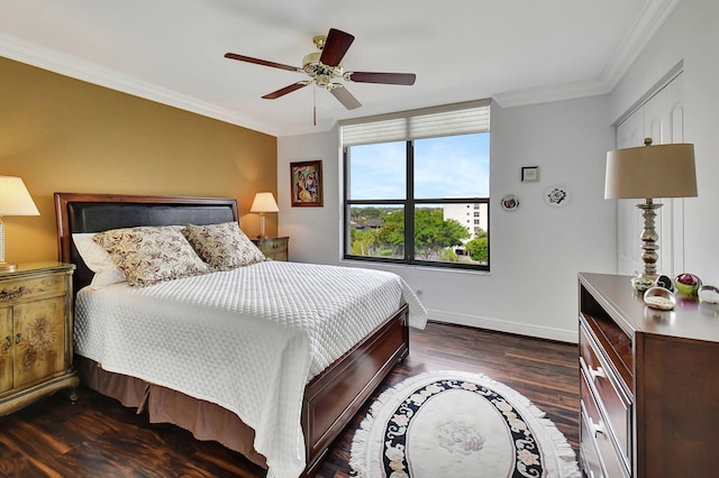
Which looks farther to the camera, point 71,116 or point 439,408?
point 71,116

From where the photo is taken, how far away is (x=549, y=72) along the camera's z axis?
9.46 feet

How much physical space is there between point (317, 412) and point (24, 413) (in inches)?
78.1

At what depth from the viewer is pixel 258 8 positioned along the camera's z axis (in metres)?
1.99

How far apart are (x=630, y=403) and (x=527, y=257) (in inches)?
105

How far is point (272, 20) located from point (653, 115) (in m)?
2.54

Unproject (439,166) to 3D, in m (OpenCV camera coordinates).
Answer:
(0.93, -0.84, 3.88)

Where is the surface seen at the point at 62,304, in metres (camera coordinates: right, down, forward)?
(-1.98, 0.44, 2.23)

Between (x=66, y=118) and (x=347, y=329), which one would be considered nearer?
(x=347, y=329)

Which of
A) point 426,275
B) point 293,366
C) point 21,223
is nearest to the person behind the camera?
point 293,366

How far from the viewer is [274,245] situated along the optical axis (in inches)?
173

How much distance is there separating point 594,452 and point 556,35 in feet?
8.18

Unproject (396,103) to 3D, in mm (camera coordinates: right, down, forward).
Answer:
(407, -1510, 3734)

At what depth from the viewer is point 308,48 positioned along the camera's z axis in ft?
8.15

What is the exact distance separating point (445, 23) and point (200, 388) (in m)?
2.59

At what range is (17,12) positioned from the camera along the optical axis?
201cm

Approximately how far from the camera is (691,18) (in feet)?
5.36

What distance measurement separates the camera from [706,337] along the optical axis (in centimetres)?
86

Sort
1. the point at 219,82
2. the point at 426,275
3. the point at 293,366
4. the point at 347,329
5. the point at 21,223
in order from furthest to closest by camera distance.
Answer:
the point at 426,275
the point at 219,82
the point at 21,223
the point at 347,329
the point at 293,366

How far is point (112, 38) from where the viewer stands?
2305mm

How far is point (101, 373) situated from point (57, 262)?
0.95 metres

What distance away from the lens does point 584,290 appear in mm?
1668

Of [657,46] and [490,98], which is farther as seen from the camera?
[490,98]
